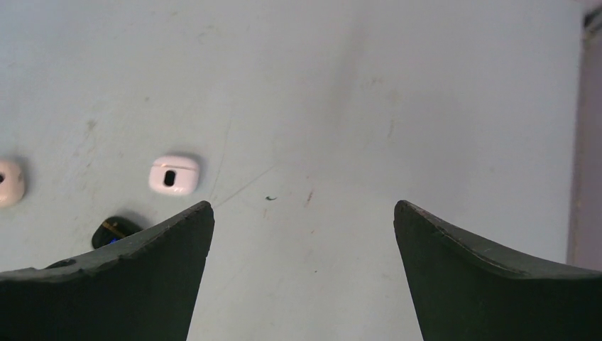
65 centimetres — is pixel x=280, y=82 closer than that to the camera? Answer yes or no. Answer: yes
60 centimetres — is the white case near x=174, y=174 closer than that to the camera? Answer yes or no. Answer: yes
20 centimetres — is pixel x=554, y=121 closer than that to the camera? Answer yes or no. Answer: no
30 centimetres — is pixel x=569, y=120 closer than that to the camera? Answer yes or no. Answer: no
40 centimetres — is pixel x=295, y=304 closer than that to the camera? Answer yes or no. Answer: yes
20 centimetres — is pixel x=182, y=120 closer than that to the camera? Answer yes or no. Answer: no
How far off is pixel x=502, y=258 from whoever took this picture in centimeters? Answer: 7.7
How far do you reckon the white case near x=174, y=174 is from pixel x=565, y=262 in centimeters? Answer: 47.0
